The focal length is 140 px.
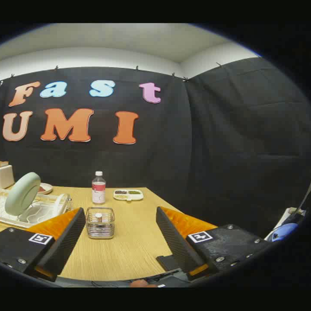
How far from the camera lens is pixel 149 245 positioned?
296 mm

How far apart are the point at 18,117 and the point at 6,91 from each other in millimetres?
418

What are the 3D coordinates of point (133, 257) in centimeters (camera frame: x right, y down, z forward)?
(-2.8, 26.5, 24.0)

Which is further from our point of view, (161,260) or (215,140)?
(215,140)

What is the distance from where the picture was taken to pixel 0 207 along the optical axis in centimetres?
24.4

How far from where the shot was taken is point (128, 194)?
27.10 inches

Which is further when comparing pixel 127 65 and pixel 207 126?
pixel 127 65

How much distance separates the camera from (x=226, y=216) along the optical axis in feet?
2.484

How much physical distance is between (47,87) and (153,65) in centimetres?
114.4

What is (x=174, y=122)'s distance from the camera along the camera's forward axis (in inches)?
41.26

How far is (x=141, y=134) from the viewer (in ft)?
3.125

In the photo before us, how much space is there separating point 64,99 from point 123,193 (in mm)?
834

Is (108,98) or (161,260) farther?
(108,98)

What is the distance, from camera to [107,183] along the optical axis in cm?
84.3

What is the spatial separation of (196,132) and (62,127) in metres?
0.963

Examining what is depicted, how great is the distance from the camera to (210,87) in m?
0.928

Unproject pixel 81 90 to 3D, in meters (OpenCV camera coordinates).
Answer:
(-0.493, -0.553, 0.824)

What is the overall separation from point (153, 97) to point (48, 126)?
811 mm

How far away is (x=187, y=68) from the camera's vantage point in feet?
4.645

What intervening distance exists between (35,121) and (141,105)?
78.0 cm

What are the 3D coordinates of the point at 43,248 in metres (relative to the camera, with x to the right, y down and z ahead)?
(-0.054, 0.059, 0.041)

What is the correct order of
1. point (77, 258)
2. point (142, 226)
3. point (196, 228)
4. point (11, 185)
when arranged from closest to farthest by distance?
point (196, 228)
point (77, 258)
point (142, 226)
point (11, 185)

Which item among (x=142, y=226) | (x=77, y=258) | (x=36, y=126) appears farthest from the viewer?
(x=36, y=126)
